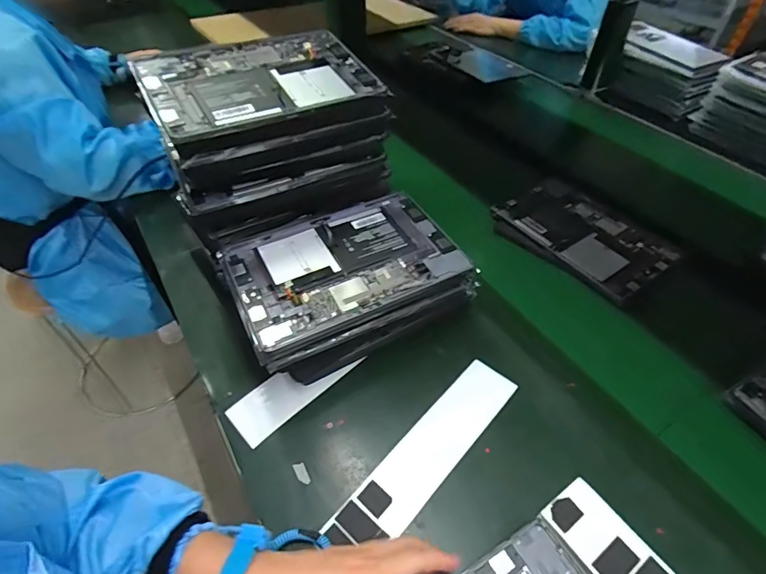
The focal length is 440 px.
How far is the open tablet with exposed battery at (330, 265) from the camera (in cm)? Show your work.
Edges: (240, 316), (445, 232)
True size ≈ 26.1 cm
Size in pixels = √((445 − 240)² + (316 − 232)²) = 222 px
Depth = focal length × true size / size in pixels = 440 × 26.1 / 222 = 51.7 cm
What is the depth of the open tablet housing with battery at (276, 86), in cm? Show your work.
Edges: (149, 112), (365, 64)
True size ≈ 26.3 cm
Size in pixels = √((365 − 149)² + (112 − 64)²) = 221 px
Depth = focal length × true size / size in pixels = 440 × 26.3 / 221 = 52.4 cm
